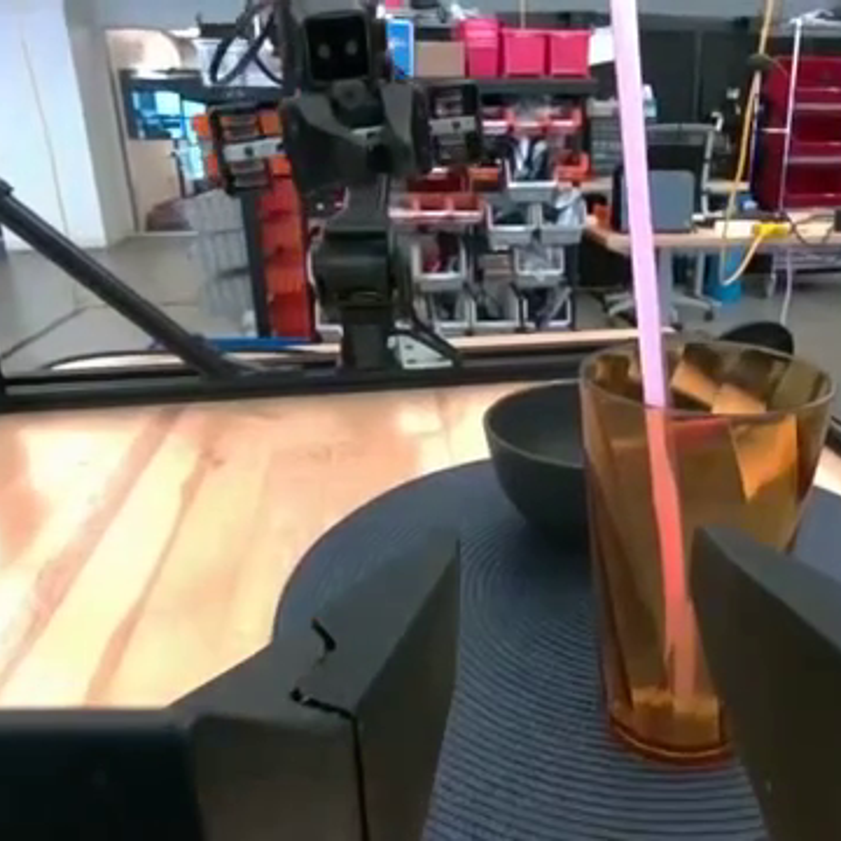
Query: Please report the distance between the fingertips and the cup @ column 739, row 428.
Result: 0.145 m
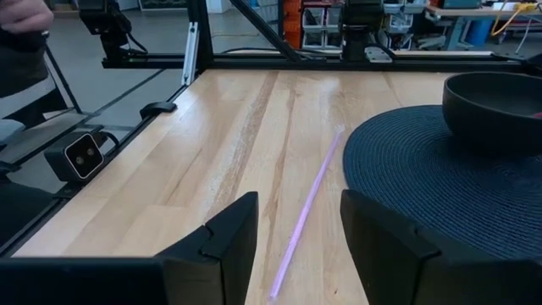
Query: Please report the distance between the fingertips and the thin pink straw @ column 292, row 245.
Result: 0.155 m
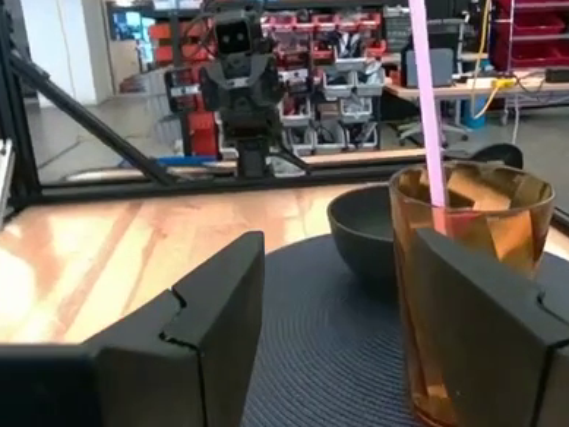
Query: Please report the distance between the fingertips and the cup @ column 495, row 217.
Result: 0.157 m
